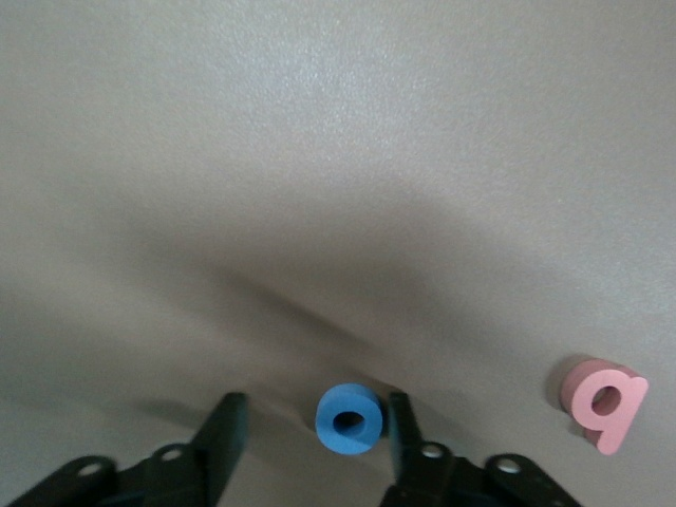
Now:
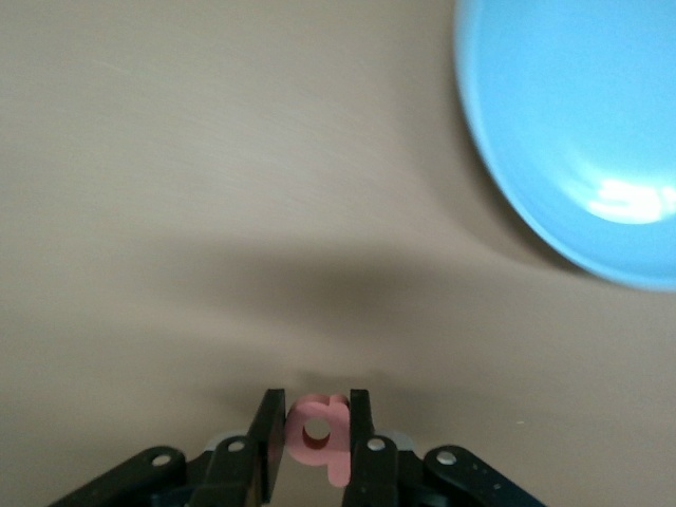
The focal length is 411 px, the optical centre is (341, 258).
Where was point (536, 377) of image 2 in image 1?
out of view
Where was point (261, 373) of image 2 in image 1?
[458, 227]
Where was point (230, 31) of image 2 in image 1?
out of view
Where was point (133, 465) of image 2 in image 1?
on the gripper
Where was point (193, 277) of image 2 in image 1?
[417, 56]
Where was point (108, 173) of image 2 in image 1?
out of view
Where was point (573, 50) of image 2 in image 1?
out of view
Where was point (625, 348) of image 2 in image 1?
out of view
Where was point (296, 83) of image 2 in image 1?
out of view
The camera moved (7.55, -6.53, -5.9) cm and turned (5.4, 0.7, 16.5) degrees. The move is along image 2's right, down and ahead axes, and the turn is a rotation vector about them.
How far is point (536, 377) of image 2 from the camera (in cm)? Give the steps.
In image 1: out of view, so can't triangulate
Depth by eye ≈ 21.1 cm
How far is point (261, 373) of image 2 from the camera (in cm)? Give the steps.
In image 1: (458, 227)
Lens distortion: small
With the camera's turn undone = (458, 227) rotated by (-5.4, -0.7, -16.5) degrees = (444, 234)
Disparity in x = 444 - 261 = 183 px
Pixels from centre = 444 - 341 = 103 px
Depth = (focal length · move right - pixels from centre · move ahead) / disparity = (411 · 7.55 - 103 · (-5.9)) / 183 = (3103.05 - (-607.7)) / 183 = 3710.75 / 183 = 20.3 cm
